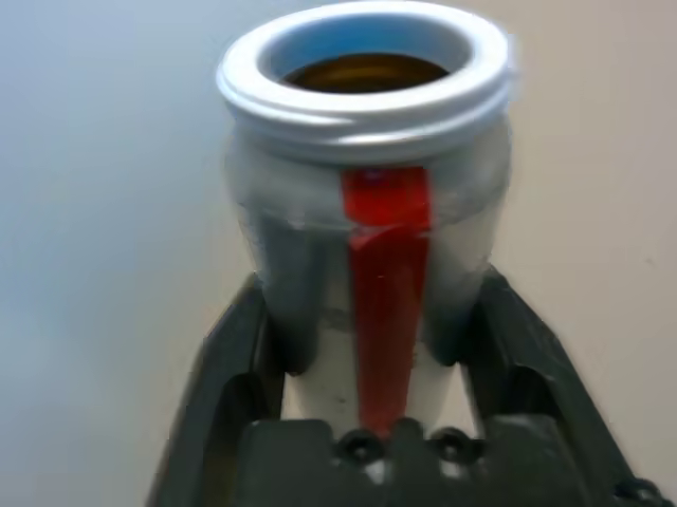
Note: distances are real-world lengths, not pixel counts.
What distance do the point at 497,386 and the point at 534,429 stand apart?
0.063ft

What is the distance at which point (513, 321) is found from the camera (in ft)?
0.279

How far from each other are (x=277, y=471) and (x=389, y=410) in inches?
1.78

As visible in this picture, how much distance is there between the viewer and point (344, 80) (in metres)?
0.082

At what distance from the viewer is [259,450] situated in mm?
62

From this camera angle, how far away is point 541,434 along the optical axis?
0.202 feet

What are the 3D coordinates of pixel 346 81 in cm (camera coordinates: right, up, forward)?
(0.1, 3.4, 8.2)

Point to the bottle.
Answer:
(369, 211)

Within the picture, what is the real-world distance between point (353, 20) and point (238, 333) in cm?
6.4

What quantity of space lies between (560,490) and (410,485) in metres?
0.019

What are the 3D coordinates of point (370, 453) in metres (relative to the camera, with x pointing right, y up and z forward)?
(0.004, -0.029, 0.061)

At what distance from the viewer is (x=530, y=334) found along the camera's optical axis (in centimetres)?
8.2

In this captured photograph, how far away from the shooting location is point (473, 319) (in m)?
0.095

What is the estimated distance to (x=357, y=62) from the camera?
0.080 metres

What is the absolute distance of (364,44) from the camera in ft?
0.255
